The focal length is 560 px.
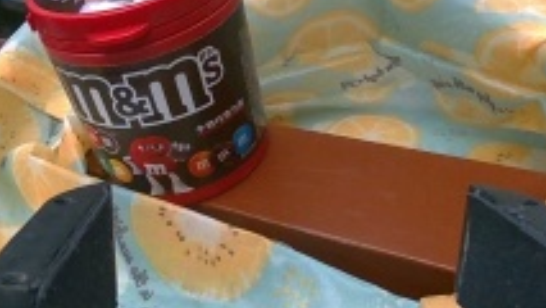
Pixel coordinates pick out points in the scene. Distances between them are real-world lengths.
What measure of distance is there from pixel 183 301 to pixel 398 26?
15.0 centimetres

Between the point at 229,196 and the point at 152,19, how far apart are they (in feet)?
0.222

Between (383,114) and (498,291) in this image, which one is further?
(383,114)

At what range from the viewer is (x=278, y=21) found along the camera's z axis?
256 mm

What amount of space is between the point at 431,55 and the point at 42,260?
0.204 metres

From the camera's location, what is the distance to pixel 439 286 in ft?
0.525

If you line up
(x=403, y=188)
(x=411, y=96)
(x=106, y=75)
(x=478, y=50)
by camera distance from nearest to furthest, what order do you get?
(x=106, y=75)
(x=403, y=188)
(x=478, y=50)
(x=411, y=96)

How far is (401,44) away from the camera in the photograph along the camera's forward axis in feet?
0.845

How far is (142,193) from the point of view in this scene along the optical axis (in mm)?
179

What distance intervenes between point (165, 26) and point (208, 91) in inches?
1.00

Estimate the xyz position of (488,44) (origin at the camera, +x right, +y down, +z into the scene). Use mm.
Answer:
(77, -39, 208)

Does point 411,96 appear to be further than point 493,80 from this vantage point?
Yes

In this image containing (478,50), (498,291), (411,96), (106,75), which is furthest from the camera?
(411,96)

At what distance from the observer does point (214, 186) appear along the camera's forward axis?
0.189 metres

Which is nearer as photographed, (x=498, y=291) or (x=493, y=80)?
(x=498, y=291)

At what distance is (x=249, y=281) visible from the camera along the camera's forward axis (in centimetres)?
16.8

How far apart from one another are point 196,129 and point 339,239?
0.056 m

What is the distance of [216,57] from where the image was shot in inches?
6.56

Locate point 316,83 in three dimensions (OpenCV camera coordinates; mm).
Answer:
(21, -35, 281)

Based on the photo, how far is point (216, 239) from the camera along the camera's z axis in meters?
0.172

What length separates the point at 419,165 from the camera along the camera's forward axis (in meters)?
0.192

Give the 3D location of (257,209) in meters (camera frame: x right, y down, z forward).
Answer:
(-0.005, 0.019, 0.186)

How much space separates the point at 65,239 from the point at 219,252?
0.319 feet
